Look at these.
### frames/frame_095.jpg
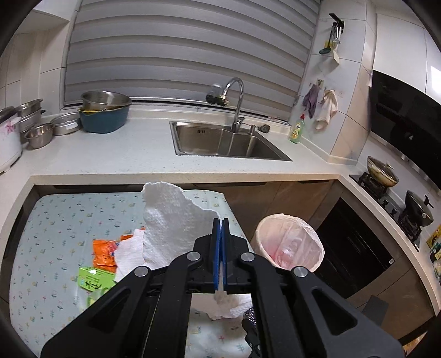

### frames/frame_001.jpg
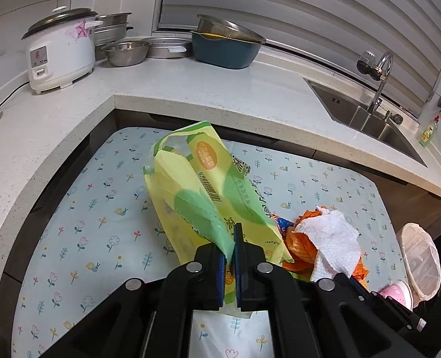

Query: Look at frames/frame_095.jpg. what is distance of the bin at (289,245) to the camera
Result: About 600 mm.
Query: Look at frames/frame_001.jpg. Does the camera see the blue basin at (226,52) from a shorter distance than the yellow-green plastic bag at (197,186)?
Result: No
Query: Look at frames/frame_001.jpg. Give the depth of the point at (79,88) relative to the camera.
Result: 400 mm.
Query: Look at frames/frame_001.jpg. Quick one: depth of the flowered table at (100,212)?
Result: The camera is 269 mm from the flowered table at (100,212).
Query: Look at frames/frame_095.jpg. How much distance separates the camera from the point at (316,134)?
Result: Close to 1061 mm.
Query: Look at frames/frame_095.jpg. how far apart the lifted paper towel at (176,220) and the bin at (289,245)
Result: The distance is about 596 mm.
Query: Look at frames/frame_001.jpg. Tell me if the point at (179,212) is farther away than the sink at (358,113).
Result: No
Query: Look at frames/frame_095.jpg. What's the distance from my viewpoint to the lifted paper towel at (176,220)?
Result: It's roughly 146 mm from the lens.
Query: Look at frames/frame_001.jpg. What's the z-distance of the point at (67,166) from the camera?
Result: Close to 285 mm.
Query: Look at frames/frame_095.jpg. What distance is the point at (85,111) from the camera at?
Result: The point at (85,111) sits about 514 mm away.
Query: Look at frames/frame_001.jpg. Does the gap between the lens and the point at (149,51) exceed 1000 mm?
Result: No
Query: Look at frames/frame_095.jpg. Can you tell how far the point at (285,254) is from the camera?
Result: Somewhere near 612 mm.
